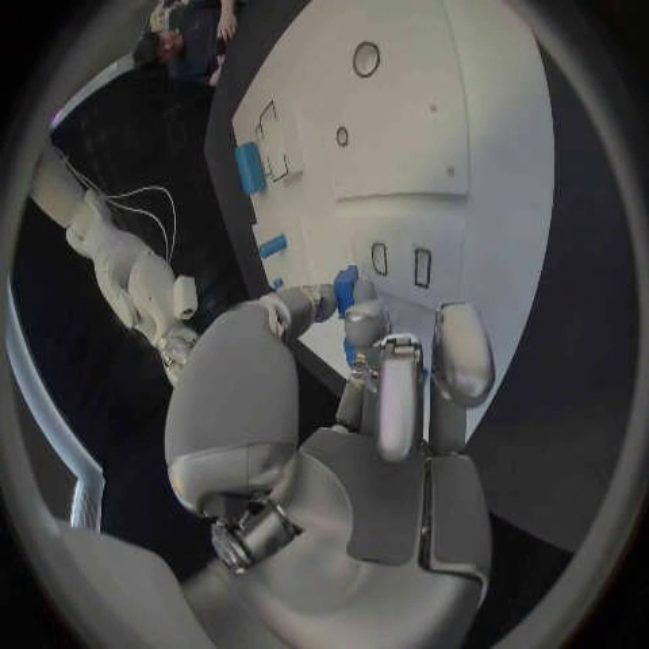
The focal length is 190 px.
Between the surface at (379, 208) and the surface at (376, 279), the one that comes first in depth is the surface at (379, 208).
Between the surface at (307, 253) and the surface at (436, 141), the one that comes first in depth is the surface at (436, 141).
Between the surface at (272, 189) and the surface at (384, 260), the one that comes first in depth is the surface at (384, 260).
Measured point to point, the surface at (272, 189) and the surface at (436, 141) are 220 millimetres apart.
